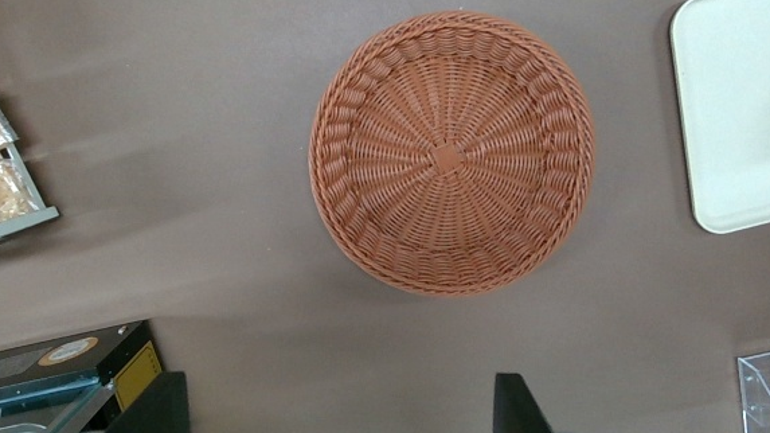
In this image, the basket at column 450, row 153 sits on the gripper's right.
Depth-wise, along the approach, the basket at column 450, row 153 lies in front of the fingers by 0.424 meters.
